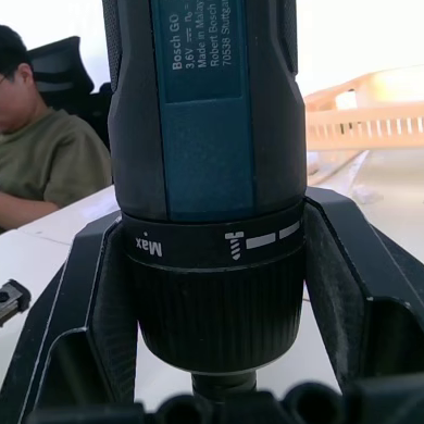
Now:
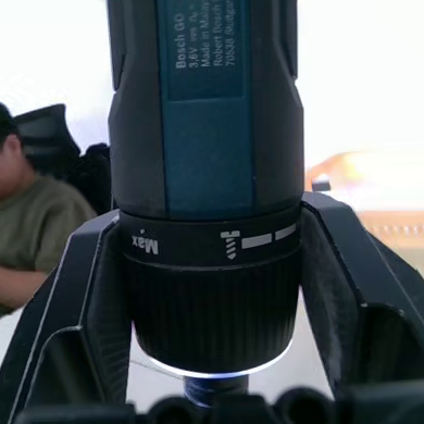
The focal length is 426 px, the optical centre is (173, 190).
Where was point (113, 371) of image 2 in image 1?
on the gripper
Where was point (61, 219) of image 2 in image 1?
[72, 151]
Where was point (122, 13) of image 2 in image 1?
on the gripper
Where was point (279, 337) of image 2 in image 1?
on the gripper
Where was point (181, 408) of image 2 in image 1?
on the gripper
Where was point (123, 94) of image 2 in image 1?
on the gripper
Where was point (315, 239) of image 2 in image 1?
on the gripper
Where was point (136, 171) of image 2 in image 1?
on the gripper
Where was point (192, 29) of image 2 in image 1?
moved
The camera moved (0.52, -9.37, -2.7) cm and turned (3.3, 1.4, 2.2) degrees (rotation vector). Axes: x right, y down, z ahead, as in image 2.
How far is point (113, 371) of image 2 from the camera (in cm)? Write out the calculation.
In image 1: it moves with the camera, so can't triangulate
Estimated depth ≈ 6.9 cm
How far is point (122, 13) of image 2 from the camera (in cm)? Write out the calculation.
In image 1: it moves with the camera, so can't triangulate
Estimated depth ≈ 7.0 cm
